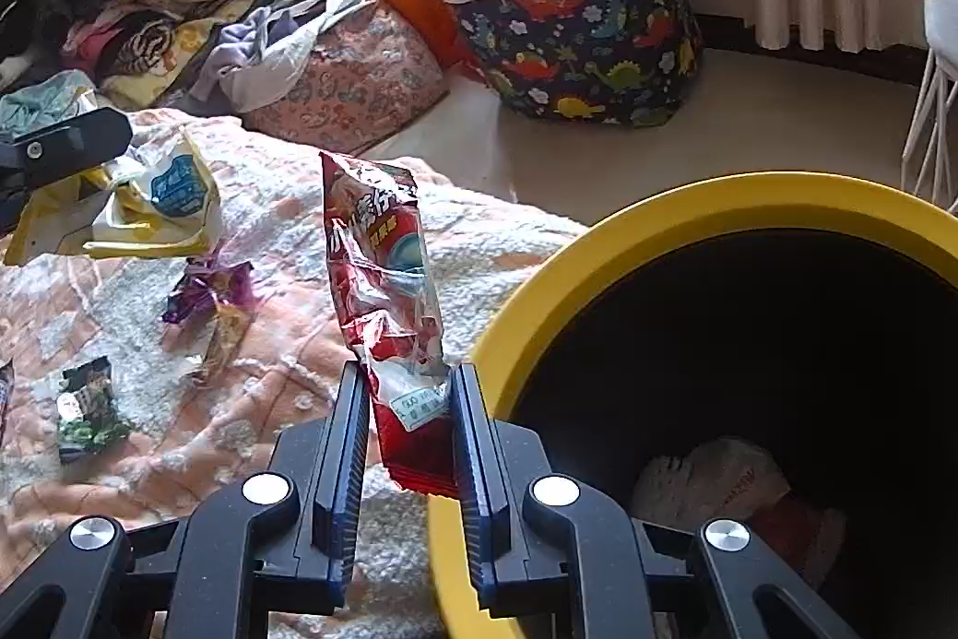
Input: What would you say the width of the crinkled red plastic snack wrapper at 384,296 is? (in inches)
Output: 0.9 in
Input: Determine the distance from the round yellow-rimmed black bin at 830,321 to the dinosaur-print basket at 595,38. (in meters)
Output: 0.894 m
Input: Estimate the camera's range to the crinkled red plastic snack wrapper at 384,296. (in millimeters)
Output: 130 mm
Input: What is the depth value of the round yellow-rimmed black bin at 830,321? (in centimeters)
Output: 22.8 cm
